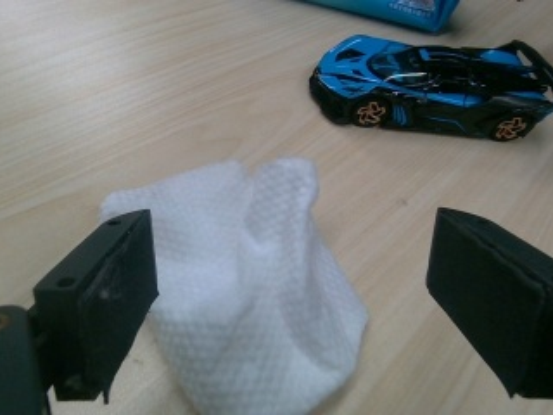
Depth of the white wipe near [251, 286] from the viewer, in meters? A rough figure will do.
That's 0.13 meters.
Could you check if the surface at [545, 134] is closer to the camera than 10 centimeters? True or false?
false
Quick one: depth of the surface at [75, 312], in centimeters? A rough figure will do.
About 6 centimeters from the camera.
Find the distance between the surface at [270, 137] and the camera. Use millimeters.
217 millimeters or so.
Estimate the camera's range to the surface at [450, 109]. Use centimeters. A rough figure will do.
23 centimeters or so.
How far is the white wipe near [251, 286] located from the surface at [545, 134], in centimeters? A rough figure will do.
Looks like 24 centimeters.
